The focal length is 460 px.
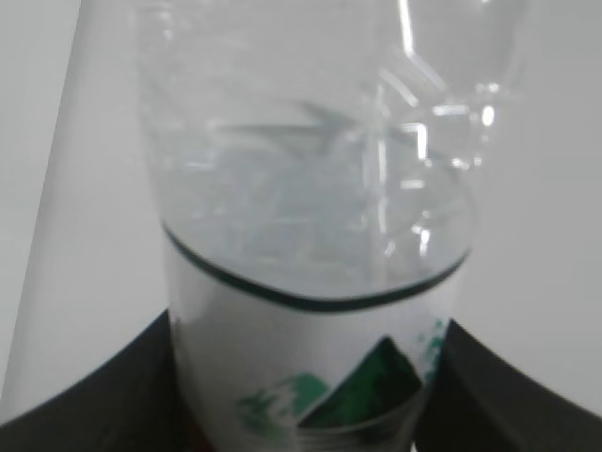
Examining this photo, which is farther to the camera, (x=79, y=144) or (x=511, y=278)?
(x=79, y=144)

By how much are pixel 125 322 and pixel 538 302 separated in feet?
1.15

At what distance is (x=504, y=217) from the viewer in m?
0.38

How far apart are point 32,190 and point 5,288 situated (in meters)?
0.10

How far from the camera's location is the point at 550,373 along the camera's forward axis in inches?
13.78

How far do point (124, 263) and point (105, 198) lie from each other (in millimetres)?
73

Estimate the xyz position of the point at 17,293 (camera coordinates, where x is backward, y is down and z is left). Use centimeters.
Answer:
(-43.9, 7.9, 26.9)

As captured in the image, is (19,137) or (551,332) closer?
(551,332)

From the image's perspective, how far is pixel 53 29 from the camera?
0.51 m

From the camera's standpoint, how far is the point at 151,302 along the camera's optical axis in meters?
0.43

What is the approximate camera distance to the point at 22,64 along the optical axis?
1.507 ft

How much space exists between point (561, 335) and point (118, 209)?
15.99 inches

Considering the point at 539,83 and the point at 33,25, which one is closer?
the point at 539,83

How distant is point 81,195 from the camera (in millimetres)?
469

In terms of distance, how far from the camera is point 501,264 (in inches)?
14.52

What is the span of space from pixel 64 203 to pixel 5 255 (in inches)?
2.77

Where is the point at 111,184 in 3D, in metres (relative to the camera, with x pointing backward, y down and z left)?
(-0.472, -0.026, 0.195)

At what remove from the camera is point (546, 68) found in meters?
0.39

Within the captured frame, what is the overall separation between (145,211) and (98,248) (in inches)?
2.19

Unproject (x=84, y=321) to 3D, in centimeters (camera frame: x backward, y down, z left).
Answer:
(-42.7, 10.3, 20.0)

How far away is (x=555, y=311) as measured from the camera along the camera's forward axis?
35.8 cm
